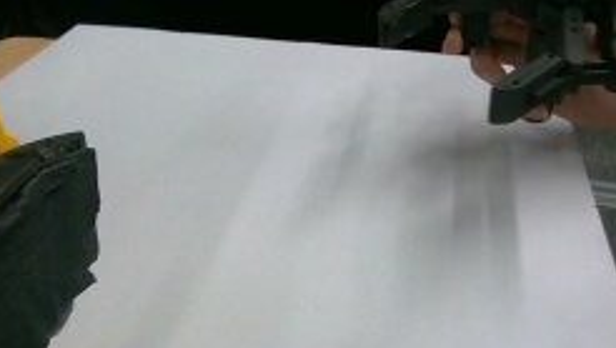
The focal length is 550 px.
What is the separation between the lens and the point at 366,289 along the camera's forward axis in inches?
11.84

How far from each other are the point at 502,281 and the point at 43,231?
0.903 feet

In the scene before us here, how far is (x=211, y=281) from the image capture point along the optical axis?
0.305 meters

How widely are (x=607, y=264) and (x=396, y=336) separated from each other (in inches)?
5.35

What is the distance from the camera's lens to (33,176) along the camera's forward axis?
3.00 inches

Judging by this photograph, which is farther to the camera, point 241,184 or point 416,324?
point 241,184

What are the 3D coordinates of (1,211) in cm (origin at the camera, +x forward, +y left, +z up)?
(6.9, 3.9, -0.5)

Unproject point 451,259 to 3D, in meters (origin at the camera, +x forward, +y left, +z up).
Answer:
(0.318, -0.083, -0.049)

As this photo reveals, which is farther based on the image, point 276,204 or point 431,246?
point 276,204

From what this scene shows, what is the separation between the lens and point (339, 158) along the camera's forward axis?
1.285 feet

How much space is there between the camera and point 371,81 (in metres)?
0.482

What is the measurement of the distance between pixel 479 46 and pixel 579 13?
7.0 centimetres

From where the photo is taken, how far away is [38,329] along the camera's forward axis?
2.95 inches

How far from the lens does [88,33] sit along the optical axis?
1.852ft

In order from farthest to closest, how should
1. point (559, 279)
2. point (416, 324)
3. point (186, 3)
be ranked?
point (186, 3)
point (559, 279)
point (416, 324)

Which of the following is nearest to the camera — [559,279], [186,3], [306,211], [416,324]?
[416,324]

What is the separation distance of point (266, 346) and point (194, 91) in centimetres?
26.3

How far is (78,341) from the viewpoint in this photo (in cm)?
27.4

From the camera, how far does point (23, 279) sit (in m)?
0.071

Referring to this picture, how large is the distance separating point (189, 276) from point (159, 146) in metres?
0.132

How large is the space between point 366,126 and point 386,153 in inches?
1.47

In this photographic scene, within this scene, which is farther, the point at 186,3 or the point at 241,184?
the point at 186,3

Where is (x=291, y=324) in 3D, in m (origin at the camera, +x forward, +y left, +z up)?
(0.284, 0.008, -0.076)
